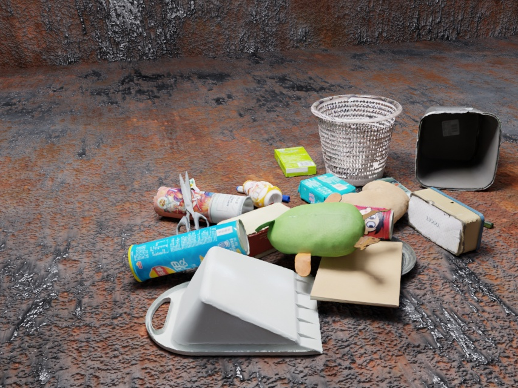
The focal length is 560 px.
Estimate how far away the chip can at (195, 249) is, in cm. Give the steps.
Edges: (129, 265), (246, 236)
Real span parallel to the image plane: about 22.4 cm
Span in pixels = sqrt((246 - 129)^2 + (265 - 236)^2) = 121 px
Depth = focal length * real span / span in pixels = 560 * 22.4 / 121 = 103.7 cm
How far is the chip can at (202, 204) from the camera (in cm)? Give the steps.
Edges: (154, 197), (252, 209)
Real span parallel to the image plane: about 22.2 cm
Span in pixels = sqrt((252 - 154)^2 + (209 - 197)^2) = 99 px
Depth = focal length * real span / span in pixels = 560 * 22.2 / 99 = 125.6 cm
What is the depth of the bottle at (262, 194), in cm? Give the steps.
Edges: (242, 191), (282, 193)
Real span parallel to the image plane: about 9.2 cm
Span in pixels = sqrt((282 - 242)^2 + (193 - 191)^2) = 40 px
Depth = focal length * real span / span in pixels = 560 * 9.2 / 40 = 128.8 cm
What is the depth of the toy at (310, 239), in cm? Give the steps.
Edges: (283, 253), (375, 210)
Real span parallel to the image plane: about 19.1 cm
Span in pixels = sqrt((375 - 283)^2 + (253 - 210)^2) = 102 px
Depth = focal length * real span / span in pixels = 560 * 19.1 / 102 = 104.9 cm
